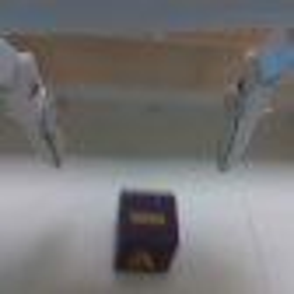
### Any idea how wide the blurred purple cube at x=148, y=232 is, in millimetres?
Around 32 mm.

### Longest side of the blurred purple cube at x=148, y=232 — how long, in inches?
Around 1.9 in.

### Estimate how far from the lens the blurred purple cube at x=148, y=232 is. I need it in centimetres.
Around 20.8 cm.

